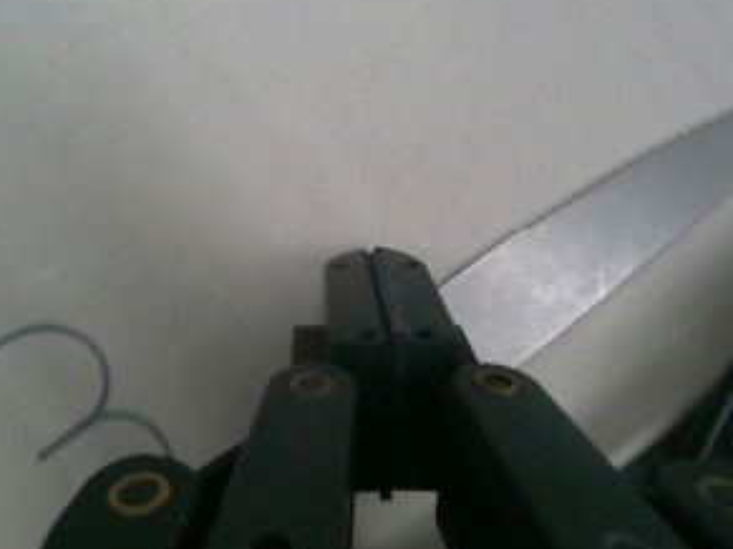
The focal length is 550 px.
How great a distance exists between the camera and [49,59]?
108 millimetres

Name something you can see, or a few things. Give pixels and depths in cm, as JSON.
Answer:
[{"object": "knife", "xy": [603, 245], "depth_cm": 11.5}]

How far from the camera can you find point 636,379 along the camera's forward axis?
0.375 ft

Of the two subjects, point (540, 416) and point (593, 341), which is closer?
point (540, 416)

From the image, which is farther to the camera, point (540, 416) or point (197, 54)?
point (197, 54)

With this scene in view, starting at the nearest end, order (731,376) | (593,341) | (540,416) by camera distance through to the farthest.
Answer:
(540,416) < (731,376) < (593,341)

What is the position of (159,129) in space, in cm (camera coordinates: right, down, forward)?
(-4.3, -3.0, 11.0)

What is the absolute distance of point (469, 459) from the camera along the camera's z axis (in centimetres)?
6.7

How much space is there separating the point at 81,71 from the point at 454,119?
0.257 feet

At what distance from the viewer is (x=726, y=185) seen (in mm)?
117

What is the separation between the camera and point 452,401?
0.073 m

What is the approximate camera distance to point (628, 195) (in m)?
0.116

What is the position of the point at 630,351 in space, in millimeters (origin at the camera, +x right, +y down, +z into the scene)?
(53, 15, 115)

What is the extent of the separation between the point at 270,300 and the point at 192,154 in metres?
0.034

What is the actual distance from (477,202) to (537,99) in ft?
0.081

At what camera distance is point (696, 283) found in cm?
11.6

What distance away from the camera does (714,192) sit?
0.116 meters

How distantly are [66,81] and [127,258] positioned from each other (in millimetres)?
39
